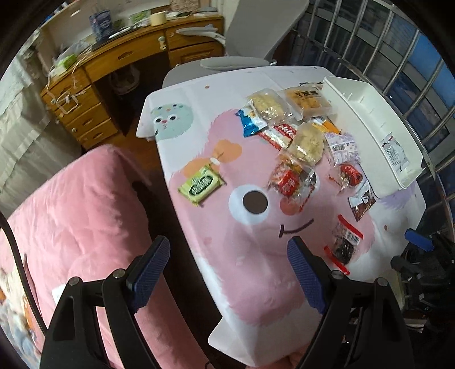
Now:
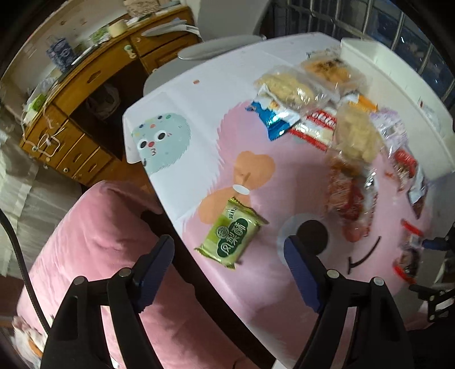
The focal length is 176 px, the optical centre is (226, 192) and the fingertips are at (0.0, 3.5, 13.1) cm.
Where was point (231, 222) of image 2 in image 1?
[202, 176]
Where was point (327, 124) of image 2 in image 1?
[287, 134]
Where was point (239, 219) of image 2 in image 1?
[208, 176]
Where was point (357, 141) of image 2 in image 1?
[304, 147]
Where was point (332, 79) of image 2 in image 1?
[302, 104]
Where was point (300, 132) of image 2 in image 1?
[265, 135]
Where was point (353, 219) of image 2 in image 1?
[287, 196]
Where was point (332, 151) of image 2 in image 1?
[283, 150]
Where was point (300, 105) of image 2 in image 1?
[270, 118]
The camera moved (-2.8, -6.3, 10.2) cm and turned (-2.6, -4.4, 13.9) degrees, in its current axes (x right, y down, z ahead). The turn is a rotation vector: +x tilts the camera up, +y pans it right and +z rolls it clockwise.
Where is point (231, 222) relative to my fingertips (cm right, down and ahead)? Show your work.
In image 1: (202, 176)
Lens distortion: small
Without the rotation = (202, 176) rotated by (2.6, 4.4, -13.9) degrees = (211, 173)
Shift in y = 173 - 222 = -49 px
Pixels from centre = 173 - 192 = -19 px
Depth = (focal length * move down - pixels from centre * move ahead) / shift = (176 * (-6.3) - (-19) * 10.2) / (-49) = (-1108.8 - (-193.8)) / (-49) = -915 / (-49) = 18.7 cm
Right of the camera = (x - centre x) * depth / focal length = (231 - 226) * 18.7 / 176 = 0.5 cm
Down from the camera = (y - centre y) * depth / focal length = (222 - 192) * 18.7 / 176 = 3.2 cm
From the fingertips = (right, down, depth) - fingertips = (0.5, 3.2, 18.7) - (0.0, 3.5, 13.1) = (0.5, -0.3, 5.6) cm
Is that point where the fingertips would close? no
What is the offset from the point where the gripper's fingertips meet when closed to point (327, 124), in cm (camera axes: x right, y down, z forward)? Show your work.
In image 1: (287, 134)
Lens distortion: too large to triangulate
Depth by eye ~ 20.0 cm
Right of the camera ~ 14.0 cm
Down from the camera ~ -9.5 cm
From the fingertips = (right, down, depth) - fingertips = (14.0, -9.5, 20.0) - (0.0, 3.5, 13.1) = (14.0, -13.0, 6.9) cm
Is that point where the fingertips would close? no
